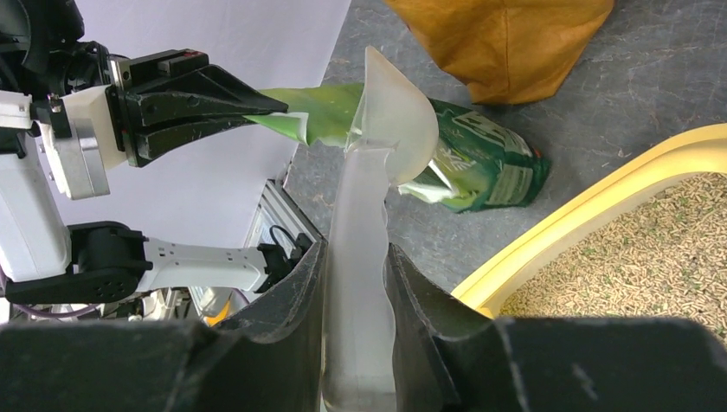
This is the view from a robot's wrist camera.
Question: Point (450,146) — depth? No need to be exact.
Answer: 36 centimeters, roughly.

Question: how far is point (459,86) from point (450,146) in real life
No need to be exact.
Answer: About 23 centimeters, straight-line.

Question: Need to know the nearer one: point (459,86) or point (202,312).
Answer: Point (459,86), it seems.

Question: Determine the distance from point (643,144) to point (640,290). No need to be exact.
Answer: About 15 centimeters.

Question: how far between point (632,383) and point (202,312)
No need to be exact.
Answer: Estimated: 117 centimeters.

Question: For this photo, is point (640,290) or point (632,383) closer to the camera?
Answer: Point (632,383) sits closer.

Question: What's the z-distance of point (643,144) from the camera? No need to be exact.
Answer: It's 38 centimeters away.

